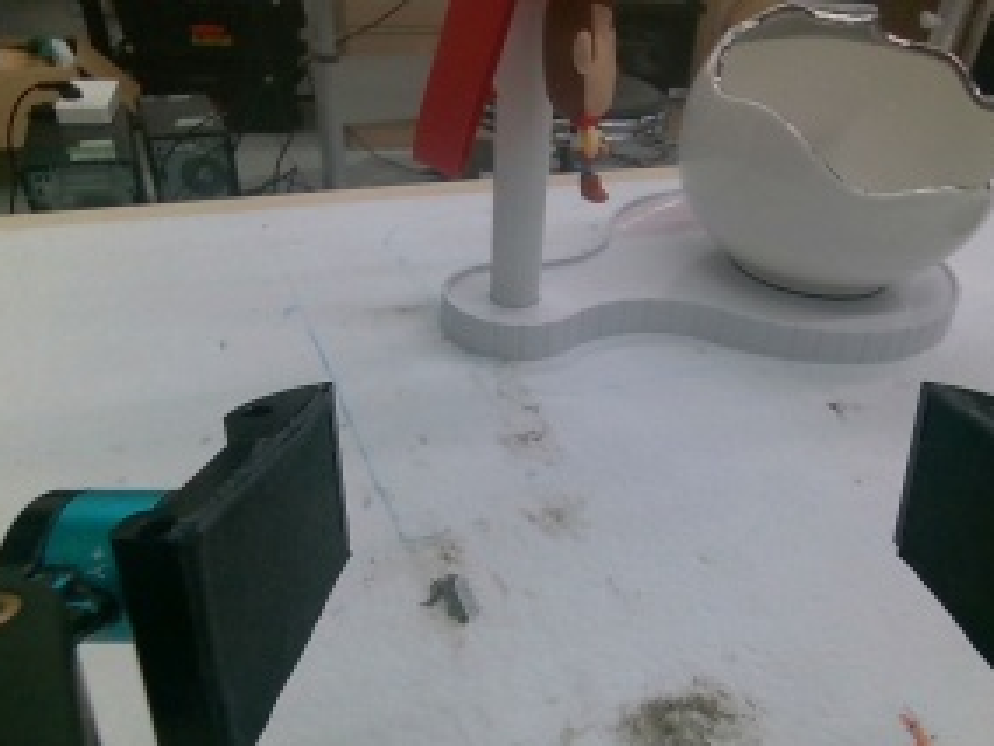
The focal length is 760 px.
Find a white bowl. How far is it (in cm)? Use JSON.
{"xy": [848, 145], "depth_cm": 36.9}
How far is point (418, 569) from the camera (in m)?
0.203
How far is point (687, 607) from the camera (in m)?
0.200
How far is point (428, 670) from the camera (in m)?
0.178
